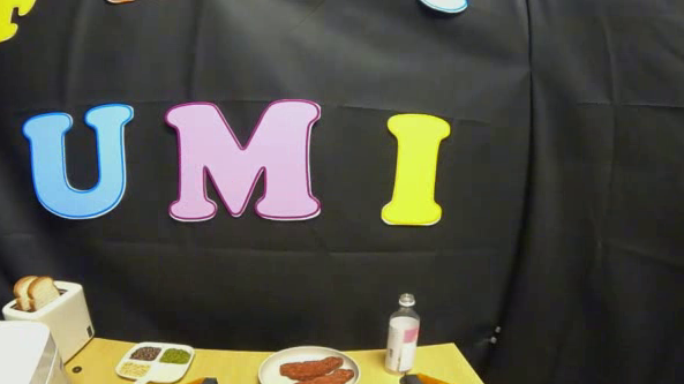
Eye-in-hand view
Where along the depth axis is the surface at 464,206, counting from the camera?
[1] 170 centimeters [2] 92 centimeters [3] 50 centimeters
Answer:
[2] 92 centimeters
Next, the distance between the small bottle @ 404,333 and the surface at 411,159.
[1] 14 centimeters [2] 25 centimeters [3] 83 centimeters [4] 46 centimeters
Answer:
[4] 46 centimeters
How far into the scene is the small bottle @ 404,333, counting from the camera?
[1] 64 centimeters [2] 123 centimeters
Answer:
[1] 64 centimeters
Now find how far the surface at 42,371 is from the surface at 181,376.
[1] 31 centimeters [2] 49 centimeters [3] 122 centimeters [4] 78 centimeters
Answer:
[1] 31 centimeters
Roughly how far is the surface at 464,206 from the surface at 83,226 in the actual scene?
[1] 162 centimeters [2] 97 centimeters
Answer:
[2] 97 centimeters
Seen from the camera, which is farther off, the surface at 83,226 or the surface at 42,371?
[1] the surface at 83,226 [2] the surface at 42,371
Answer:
[1] the surface at 83,226
